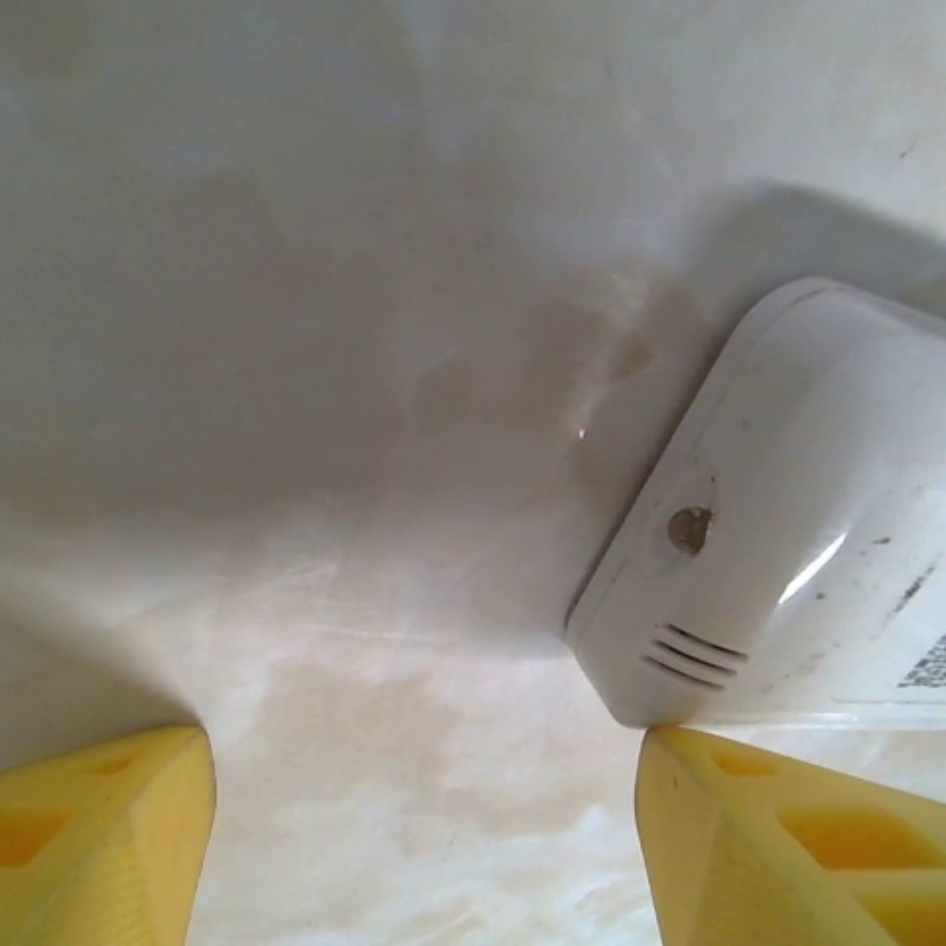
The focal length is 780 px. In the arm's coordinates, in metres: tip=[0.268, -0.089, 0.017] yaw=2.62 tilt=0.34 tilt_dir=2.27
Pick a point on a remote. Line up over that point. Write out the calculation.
Remote: at (866, 552)
Spot straight below the gripper: (407, 717)
Offset right in the picture ≈ 0.042 m
Offset up in the picture ≈ 0.032 m
Picture right, in the arm's axes = (cos(yaw), sin(yaw)) = (cos(2.62), sin(2.62)) = (-0.867, 0.498)
Picture up, in the arm's axes = (-sin(yaw), cos(yaw)) = (-0.498, -0.867)
Move = offset right · picture right + offset up · picture up = 0.042 · (-0.867, 0.498) + 0.032 · (-0.498, -0.867) = (-0.052, -0.007) m
New position = tip + move = (0.268, -0.089) + (-0.052, -0.007) = (0.216, -0.096) m
Distance to move = √((-0.052)² + (-0.007)²) = 0.052 m
Already lined up (within 0.02 m)? 0.052 ≥ 0.02, so no
